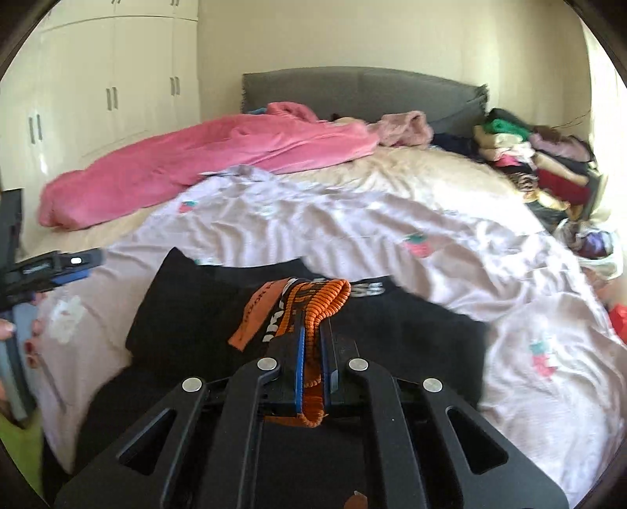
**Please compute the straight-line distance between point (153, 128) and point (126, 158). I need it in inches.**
58.5 in

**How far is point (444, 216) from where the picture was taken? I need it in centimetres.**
48.1 cm

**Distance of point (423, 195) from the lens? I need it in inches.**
26.1 in

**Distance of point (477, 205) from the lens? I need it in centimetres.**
62.7 cm

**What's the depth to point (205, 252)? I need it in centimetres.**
39.4 cm

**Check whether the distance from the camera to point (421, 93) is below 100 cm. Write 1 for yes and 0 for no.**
0

